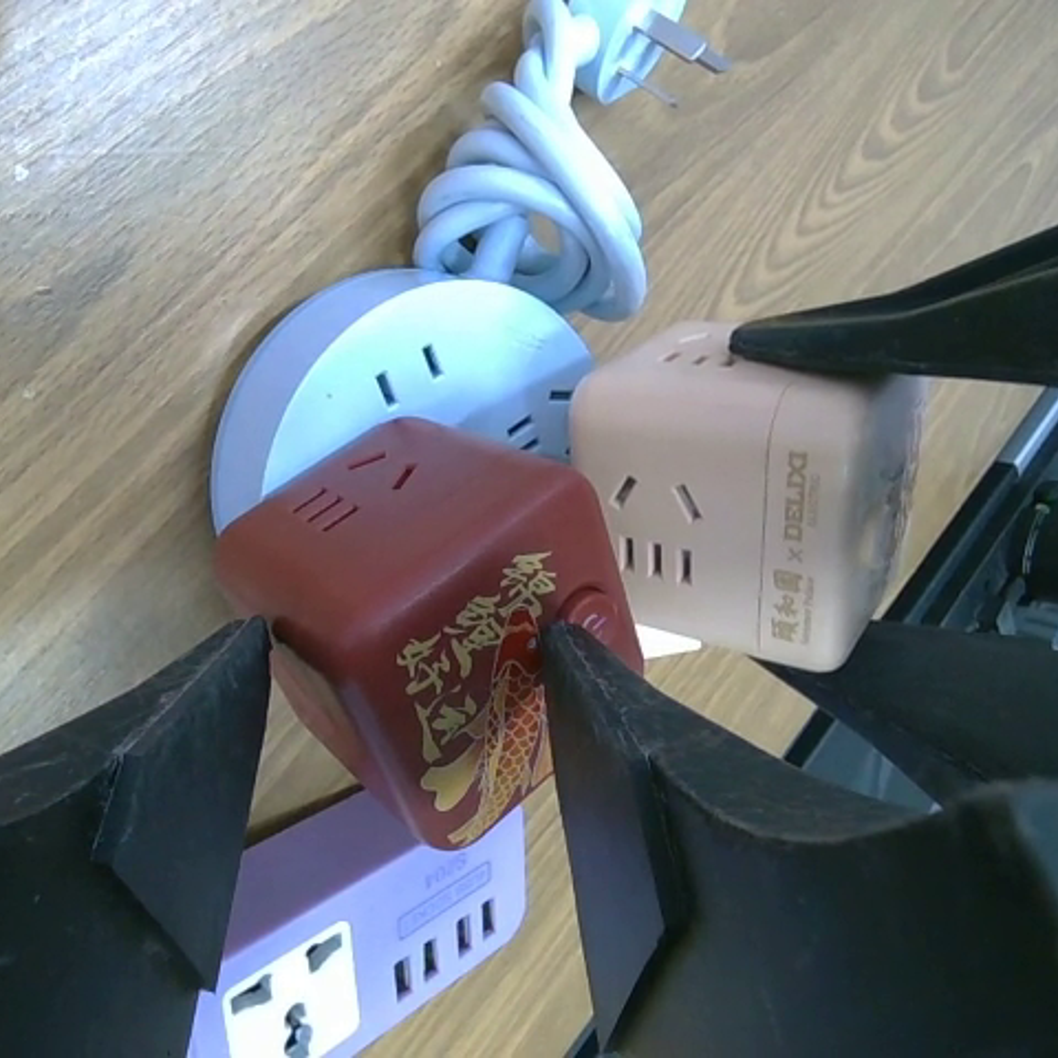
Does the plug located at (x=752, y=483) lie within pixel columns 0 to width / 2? no
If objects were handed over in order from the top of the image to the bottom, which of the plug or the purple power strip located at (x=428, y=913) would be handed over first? the plug
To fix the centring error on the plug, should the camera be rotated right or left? right
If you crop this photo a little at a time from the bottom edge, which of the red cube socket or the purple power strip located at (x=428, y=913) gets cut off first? the purple power strip
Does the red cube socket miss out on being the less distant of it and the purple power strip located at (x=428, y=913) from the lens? no
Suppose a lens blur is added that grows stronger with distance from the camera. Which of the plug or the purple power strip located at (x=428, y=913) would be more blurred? the purple power strip
